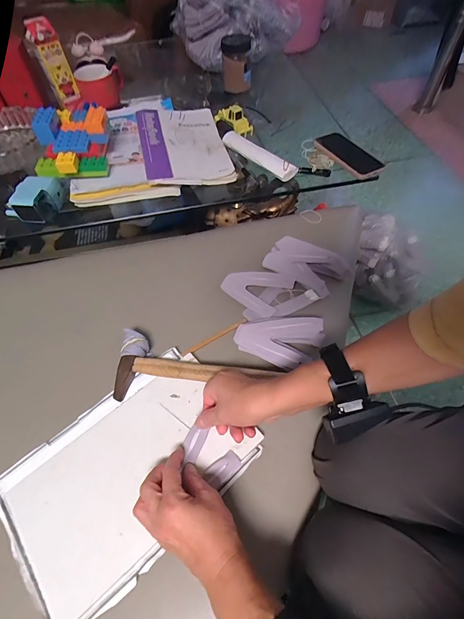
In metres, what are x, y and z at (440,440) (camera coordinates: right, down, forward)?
(0.231, 0.145, 0.357)

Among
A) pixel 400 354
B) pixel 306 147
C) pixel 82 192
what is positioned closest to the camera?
pixel 400 354

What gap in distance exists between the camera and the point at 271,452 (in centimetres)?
41.9

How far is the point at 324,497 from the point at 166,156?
65.3 centimetres

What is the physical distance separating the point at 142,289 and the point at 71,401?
22.4cm

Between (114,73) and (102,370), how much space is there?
79.8cm

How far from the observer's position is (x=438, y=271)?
1001 mm

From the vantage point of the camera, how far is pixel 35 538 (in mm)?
370

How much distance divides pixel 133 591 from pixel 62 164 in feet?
2.126

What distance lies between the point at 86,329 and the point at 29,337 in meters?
0.101

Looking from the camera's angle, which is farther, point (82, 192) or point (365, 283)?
point (365, 283)

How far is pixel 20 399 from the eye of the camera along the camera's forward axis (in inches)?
19.77

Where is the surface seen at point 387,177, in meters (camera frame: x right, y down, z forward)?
(0.622, -0.526, 1.283)

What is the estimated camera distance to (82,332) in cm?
55.5

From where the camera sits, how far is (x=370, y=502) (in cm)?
35.4

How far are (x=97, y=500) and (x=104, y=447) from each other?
6.0 cm

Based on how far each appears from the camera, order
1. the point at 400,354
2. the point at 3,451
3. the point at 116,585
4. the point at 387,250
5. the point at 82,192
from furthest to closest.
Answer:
the point at 387,250 > the point at 82,192 > the point at 3,451 > the point at 116,585 > the point at 400,354

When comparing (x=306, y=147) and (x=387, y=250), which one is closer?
(x=306, y=147)

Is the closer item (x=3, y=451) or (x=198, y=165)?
(x=3, y=451)

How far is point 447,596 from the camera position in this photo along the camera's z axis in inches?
11.02

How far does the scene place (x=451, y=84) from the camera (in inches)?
61.01

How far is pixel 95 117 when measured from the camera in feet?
2.016

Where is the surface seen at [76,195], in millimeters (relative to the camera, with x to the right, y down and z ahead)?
(-297, -219, 616)
